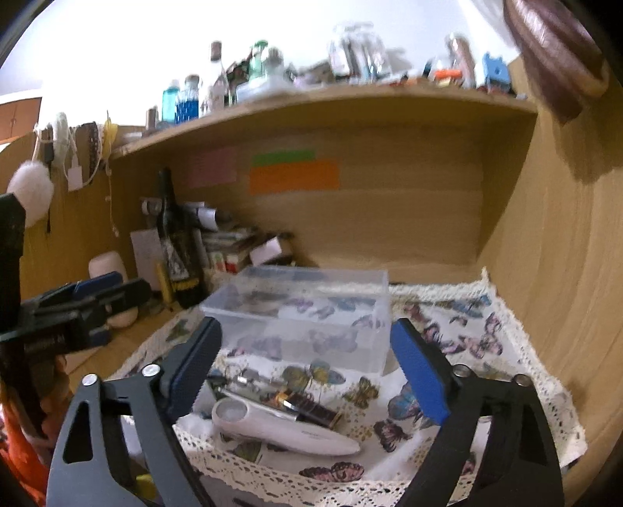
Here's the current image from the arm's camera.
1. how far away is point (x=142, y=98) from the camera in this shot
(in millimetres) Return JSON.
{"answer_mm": 544}
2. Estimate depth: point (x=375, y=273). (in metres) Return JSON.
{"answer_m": 0.386}
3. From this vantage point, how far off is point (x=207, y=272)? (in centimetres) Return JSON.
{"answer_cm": 48.3}
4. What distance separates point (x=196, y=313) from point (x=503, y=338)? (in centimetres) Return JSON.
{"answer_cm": 54.6}
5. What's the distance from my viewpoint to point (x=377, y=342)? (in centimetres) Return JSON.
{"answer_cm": 25.0}
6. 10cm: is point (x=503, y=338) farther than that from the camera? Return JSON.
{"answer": true}
